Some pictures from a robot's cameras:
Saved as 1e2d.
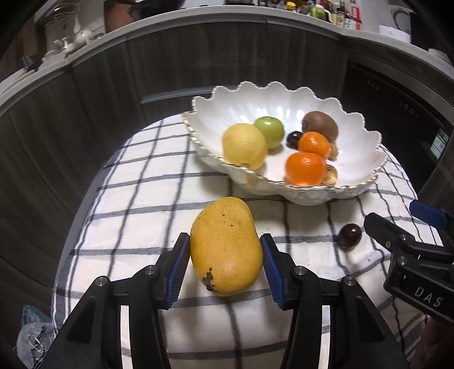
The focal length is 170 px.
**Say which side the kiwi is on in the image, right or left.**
right

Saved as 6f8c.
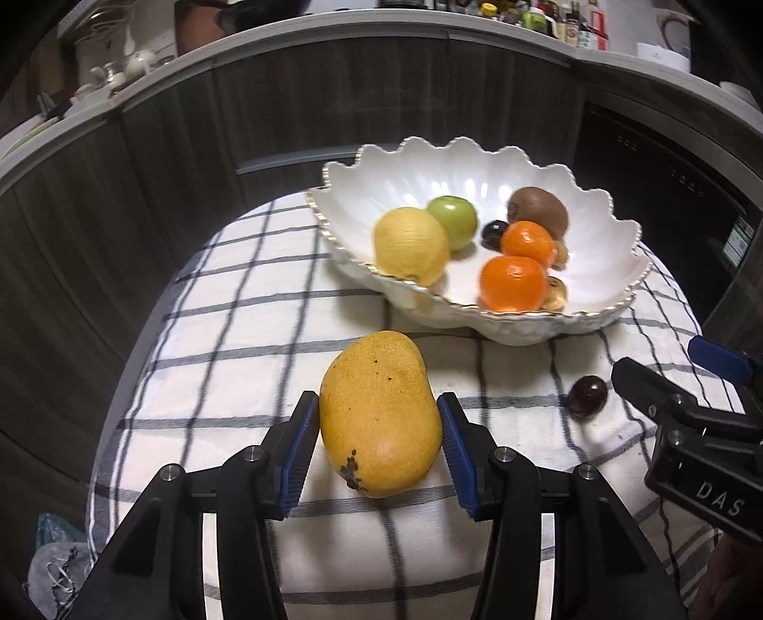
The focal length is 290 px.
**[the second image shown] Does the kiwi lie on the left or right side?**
right

